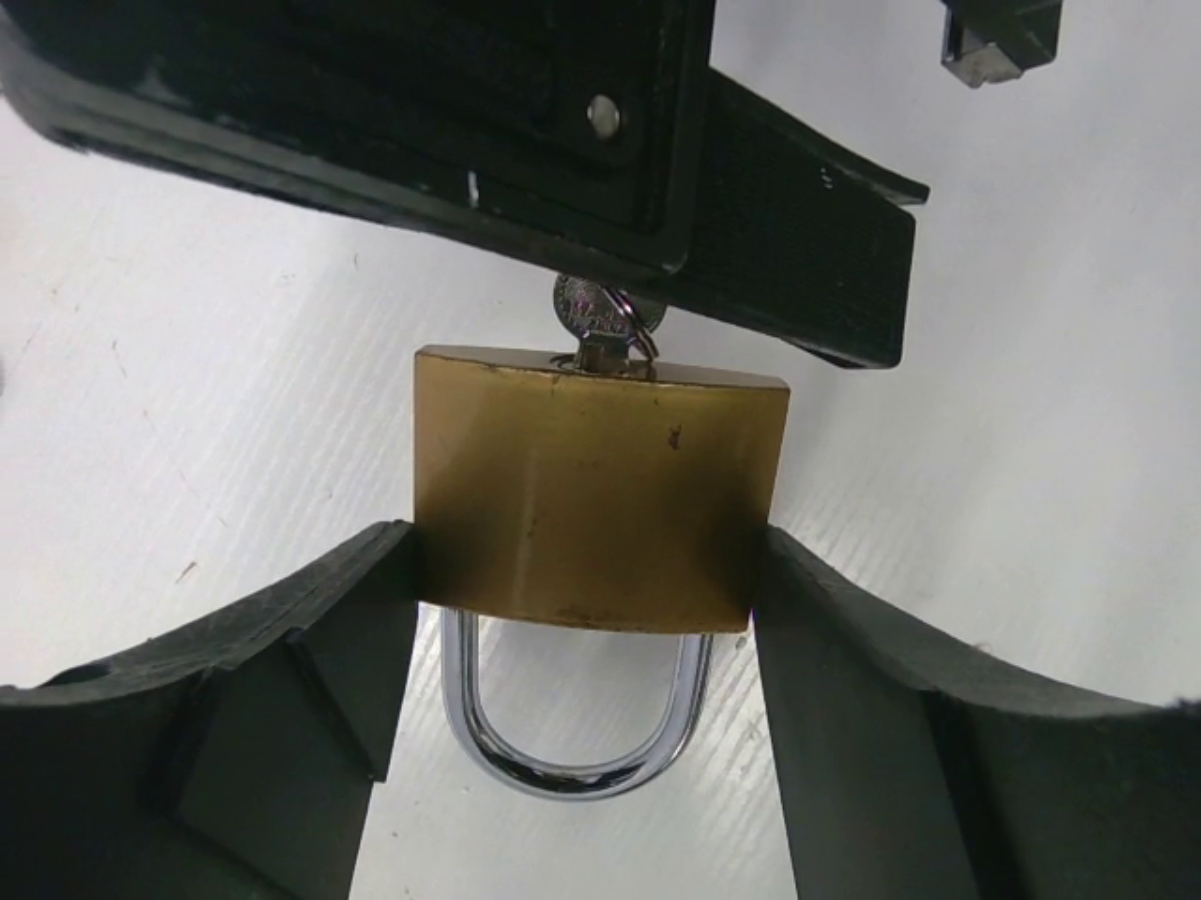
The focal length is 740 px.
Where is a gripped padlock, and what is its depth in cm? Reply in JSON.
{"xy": [593, 482], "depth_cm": 12.8}
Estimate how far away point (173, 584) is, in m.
0.223
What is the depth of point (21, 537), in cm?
22.6
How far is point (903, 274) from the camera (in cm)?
9.6
